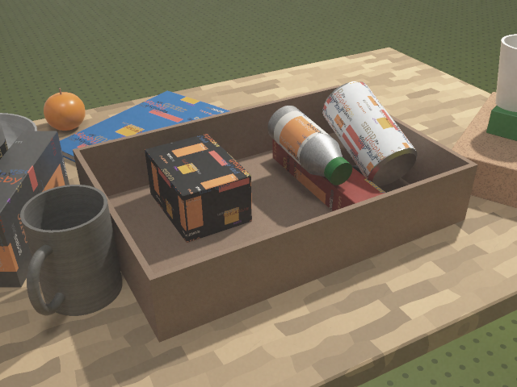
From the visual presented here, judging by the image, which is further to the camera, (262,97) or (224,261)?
(262,97)

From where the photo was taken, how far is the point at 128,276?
1.857 ft

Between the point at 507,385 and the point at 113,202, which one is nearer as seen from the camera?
the point at 113,202

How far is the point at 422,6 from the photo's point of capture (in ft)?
13.80

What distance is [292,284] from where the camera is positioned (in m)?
0.57

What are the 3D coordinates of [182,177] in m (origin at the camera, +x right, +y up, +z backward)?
(-0.084, 0.017, -0.626)

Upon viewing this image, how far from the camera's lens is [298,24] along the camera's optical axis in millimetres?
3873

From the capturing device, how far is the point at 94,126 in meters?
0.86

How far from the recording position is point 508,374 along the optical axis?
143.0cm

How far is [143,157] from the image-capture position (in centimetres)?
71.0

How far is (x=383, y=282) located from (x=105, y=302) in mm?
277

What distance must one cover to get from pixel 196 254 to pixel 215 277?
0.355 ft

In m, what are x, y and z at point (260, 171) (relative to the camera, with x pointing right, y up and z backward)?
(0.003, 0.030, -0.758)

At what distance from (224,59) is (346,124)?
108.44 inches

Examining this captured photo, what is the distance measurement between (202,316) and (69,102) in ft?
1.50

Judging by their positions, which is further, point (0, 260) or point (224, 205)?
point (224, 205)

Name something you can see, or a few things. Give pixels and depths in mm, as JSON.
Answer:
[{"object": "box", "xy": [199, 186], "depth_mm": 610}, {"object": "can", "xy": [369, 133], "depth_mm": 661}]

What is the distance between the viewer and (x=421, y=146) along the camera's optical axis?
0.69 meters
